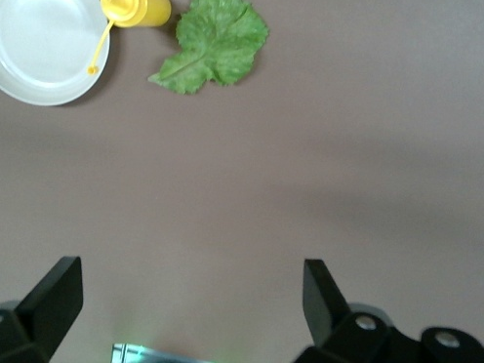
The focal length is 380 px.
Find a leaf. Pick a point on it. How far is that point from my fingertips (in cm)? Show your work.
Where the fingertips would meet: pixel (196, 268), depth ≈ 16.4 cm
Leaf: pixel (221, 33), depth ≈ 49.5 cm
Ahead = object depth - fingertip depth = 49.5 - 16.4 = 33.1 cm
Right of the fingertips ≈ 1.2 cm
Down from the fingertips ≈ -18.7 cm
Total distance = √(ahead² + right² + down²) = √(33.1² + 1.2² + (-18.7)²) = 38.0 cm
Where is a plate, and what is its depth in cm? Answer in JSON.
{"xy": [35, 19], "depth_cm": 51.9}
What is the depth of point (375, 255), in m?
0.573
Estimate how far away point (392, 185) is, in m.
0.543
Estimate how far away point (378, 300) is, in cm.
59.2
